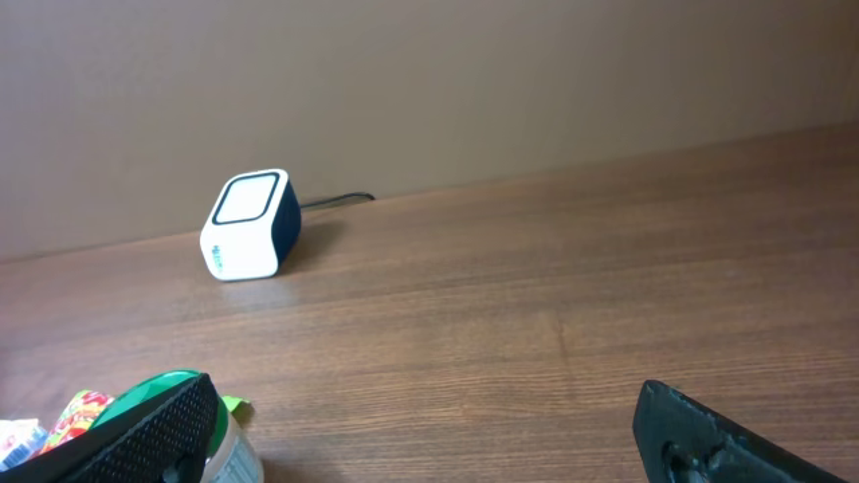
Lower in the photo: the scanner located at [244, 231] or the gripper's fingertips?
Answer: The gripper's fingertips are lower in the photo.
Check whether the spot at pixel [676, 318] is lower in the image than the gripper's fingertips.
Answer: No.
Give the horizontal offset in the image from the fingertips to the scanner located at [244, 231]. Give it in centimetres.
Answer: 20.2 centimetres to the left to line up with the scanner located at [244, 231].
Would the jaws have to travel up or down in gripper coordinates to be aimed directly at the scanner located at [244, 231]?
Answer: In the gripper frame, pointing straight at the scanner located at [244, 231] requires the gripper to move down.
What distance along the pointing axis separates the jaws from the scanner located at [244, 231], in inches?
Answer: Roughly 14.5 inches ahead of the tips.
